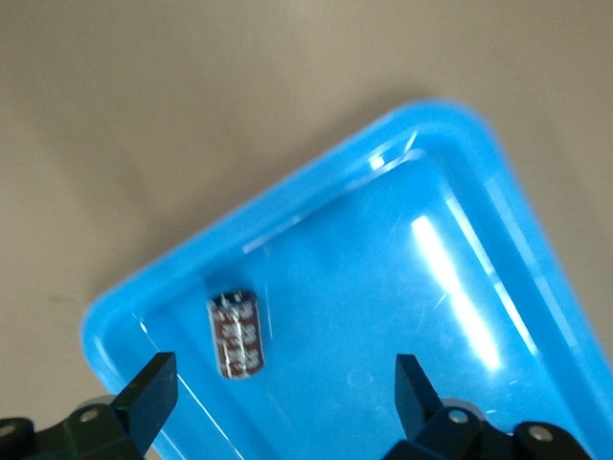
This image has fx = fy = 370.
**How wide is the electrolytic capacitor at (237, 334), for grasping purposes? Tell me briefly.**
The electrolytic capacitor at (237, 334) has a width of 27mm.

